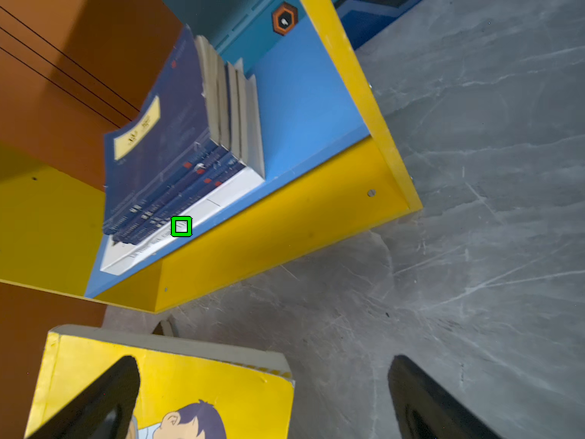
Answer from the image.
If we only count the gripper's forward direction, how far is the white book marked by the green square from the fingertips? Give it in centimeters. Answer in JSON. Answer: {"estimate_cm": 18.9}
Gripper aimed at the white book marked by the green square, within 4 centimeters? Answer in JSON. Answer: {"estimate": false}
